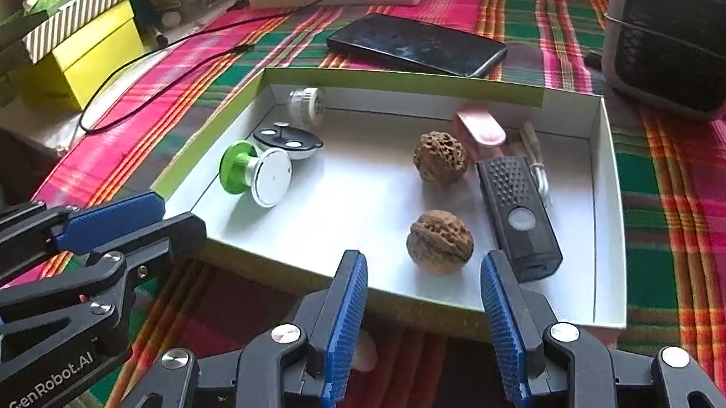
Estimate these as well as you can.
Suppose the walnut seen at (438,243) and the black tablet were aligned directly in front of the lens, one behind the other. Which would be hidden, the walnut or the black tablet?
the black tablet

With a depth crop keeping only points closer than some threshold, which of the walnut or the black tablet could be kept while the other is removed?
the walnut

